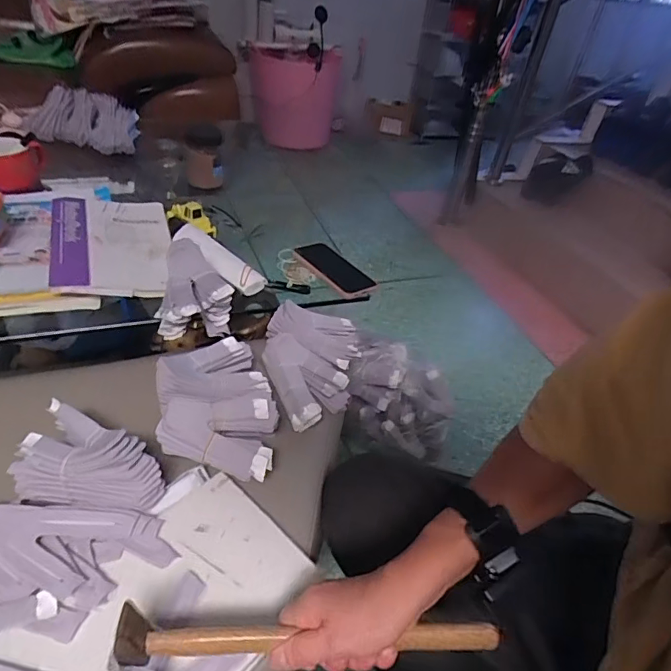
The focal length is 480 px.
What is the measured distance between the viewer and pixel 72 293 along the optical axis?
642 mm

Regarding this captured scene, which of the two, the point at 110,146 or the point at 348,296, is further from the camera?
the point at 110,146

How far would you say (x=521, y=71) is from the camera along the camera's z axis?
64.28 inches

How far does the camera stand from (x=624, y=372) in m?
0.330

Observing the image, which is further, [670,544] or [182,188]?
[182,188]

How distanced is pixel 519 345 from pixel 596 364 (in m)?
1.123

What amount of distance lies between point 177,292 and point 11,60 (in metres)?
1.874

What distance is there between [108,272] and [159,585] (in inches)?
17.13

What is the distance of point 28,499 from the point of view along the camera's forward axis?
479 mm

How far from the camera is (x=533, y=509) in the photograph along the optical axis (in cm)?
36.0

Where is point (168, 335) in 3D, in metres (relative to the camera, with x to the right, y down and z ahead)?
(-0.222, 0.000, 0.635)

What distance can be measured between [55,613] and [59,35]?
6.628 ft

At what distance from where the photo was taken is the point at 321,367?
0.642 m

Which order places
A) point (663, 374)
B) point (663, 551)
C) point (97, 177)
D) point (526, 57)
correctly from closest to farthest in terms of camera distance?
1. point (663, 374)
2. point (663, 551)
3. point (97, 177)
4. point (526, 57)

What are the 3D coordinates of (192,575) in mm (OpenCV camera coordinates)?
(-133, 223, 443)

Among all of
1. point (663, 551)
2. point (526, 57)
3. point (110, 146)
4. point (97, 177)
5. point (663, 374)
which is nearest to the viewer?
point (663, 374)

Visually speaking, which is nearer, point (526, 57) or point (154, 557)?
point (154, 557)

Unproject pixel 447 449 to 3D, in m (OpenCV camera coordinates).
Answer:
(0.248, 0.254, 1.062)

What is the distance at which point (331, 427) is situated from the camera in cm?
65.3

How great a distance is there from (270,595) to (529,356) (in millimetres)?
1132

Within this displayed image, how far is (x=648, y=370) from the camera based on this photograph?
0.316 metres

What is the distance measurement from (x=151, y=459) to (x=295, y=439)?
0.597 ft

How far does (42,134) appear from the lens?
111.8 cm
